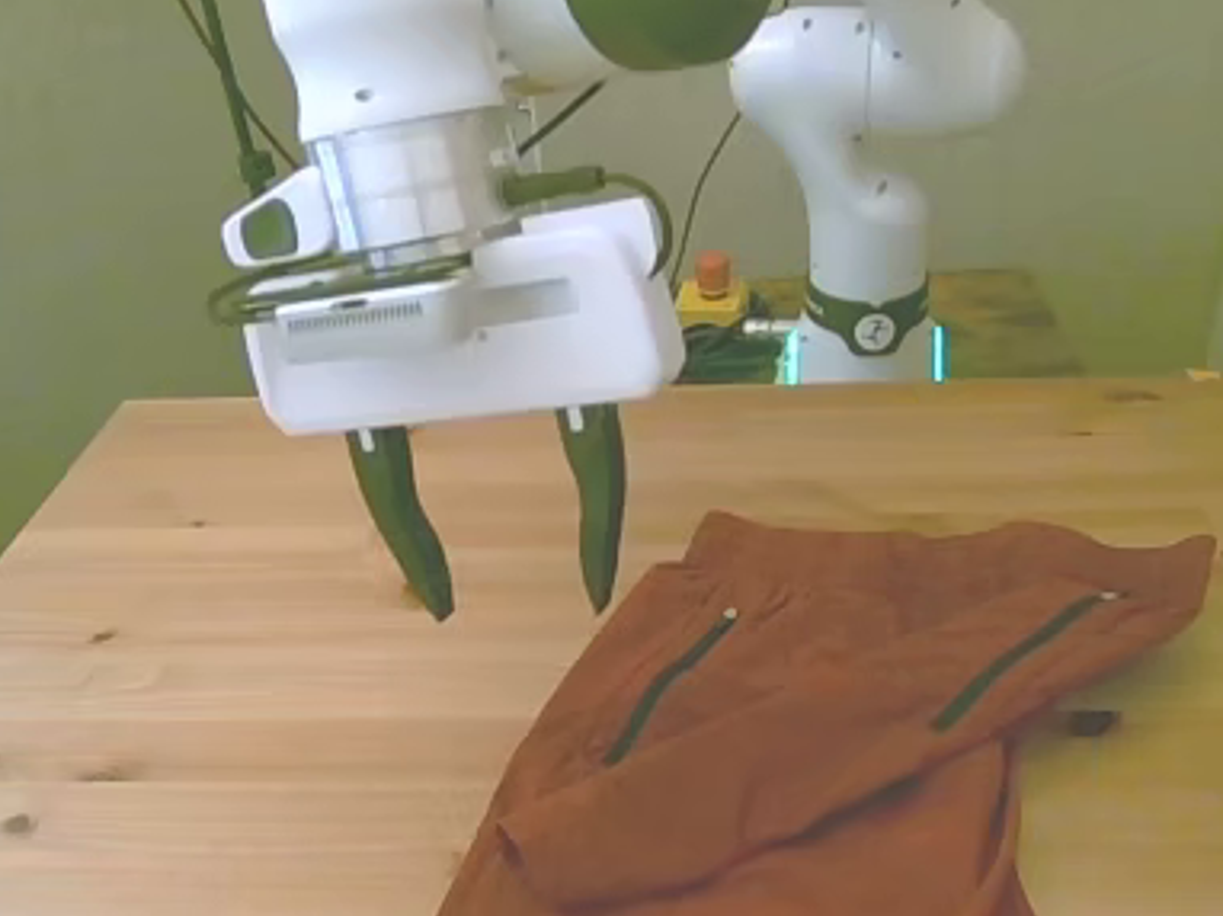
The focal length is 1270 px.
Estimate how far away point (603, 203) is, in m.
0.52
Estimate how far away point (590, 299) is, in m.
0.52
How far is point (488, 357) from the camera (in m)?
0.54
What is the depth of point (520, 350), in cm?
53.8
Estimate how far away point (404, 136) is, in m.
0.50
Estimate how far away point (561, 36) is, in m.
0.53
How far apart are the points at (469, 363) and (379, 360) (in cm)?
4.3
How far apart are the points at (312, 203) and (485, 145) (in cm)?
7.5
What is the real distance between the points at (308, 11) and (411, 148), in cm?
6.3
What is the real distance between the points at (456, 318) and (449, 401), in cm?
3.8
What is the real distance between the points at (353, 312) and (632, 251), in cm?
13.4
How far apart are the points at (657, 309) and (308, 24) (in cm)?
17.3
